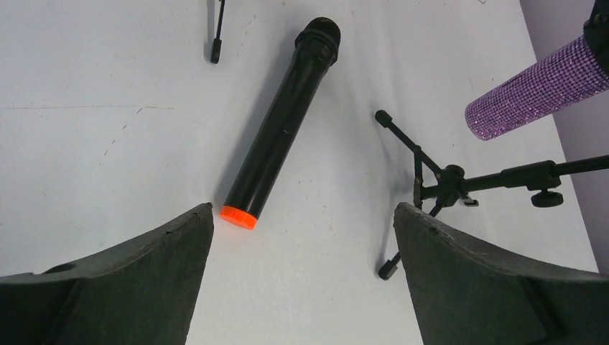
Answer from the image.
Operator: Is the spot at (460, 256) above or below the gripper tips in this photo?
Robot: In the photo, the spot at (460, 256) is below the gripper tips.
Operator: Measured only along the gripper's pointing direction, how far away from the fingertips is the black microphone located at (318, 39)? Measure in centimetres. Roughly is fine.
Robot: 23 cm along the approach axis.
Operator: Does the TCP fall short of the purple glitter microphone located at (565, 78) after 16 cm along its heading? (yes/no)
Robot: no
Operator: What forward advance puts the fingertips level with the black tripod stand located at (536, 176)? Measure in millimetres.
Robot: 82 mm from the fingertips.
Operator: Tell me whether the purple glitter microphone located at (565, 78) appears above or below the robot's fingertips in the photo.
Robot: The purple glitter microphone located at (565, 78) appears above the robot's fingertips in the photo.
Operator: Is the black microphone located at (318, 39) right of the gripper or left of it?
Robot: Right, I think.
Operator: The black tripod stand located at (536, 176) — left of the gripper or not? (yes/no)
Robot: no
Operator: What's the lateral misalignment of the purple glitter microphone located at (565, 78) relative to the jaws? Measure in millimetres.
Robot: Just about 169 mm right.
